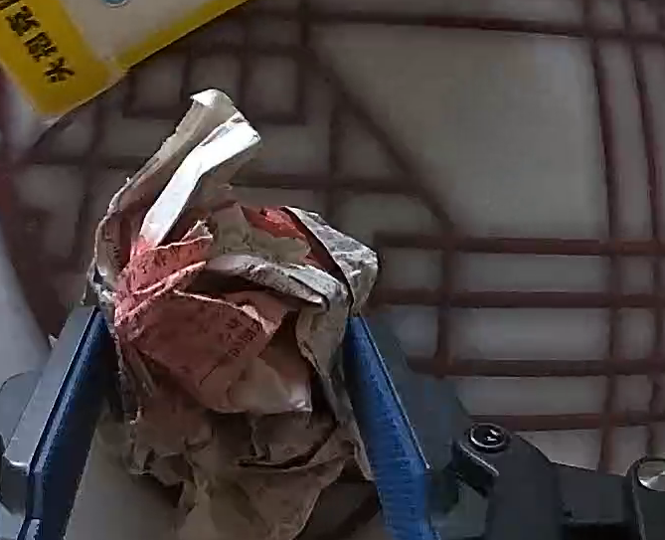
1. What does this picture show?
A gripper with blue-lined jaws holds a crumpled bundle of printed paper, partly reddish, above a pale surface with dark red geometric lines, with a yellow and white item at the top left.
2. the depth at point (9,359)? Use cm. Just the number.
15.0
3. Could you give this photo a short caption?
Gripper holding crumpled paper
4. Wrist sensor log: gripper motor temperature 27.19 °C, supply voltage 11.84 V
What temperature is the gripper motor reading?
The gripper motor temperature is 27.19 °C.
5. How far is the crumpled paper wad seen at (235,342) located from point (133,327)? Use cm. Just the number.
1.7
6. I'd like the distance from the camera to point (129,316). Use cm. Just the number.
9.9
